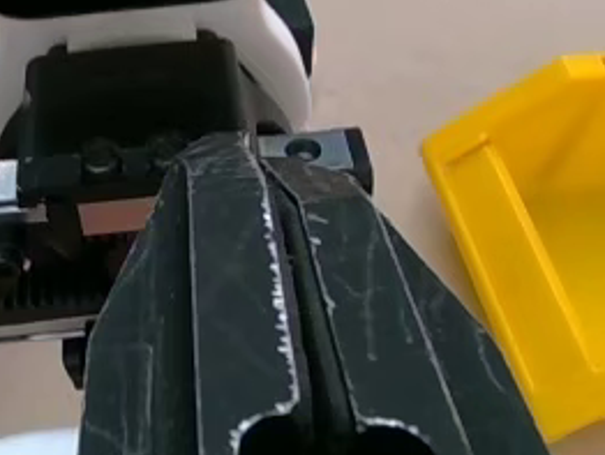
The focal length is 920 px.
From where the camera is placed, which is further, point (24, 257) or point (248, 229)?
point (24, 257)

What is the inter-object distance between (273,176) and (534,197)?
0.290 meters

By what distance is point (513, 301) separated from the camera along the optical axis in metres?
0.317

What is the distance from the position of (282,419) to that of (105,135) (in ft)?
0.269

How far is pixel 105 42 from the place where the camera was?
0.140 m

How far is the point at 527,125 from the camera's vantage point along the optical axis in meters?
0.327

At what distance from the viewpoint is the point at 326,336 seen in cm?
6.7

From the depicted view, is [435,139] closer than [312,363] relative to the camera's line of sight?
No

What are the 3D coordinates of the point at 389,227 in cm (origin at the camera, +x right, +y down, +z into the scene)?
(0.7, 0.0, 7.7)

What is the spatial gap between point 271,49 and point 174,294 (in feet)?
0.313

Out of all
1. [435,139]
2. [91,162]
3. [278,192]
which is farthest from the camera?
[435,139]

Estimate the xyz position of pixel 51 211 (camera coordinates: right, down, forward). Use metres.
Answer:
(-0.036, -0.002, 0.130)

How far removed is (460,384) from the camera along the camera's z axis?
0.220ft

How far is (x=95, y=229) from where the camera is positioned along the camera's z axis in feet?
0.445

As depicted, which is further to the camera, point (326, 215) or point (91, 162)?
point (91, 162)

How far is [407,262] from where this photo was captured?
0.074m

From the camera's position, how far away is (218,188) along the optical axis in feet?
0.257

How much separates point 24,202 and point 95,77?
0.075 ft

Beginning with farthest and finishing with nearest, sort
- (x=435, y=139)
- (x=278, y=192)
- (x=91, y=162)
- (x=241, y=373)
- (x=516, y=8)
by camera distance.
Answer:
(x=516, y=8) > (x=435, y=139) > (x=91, y=162) > (x=278, y=192) > (x=241, y=373)

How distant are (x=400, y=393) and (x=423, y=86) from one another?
34.6 centimetres

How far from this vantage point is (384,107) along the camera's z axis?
1.270 feet

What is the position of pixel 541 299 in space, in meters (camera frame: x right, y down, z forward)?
(0.075, 0.022, 0.307)
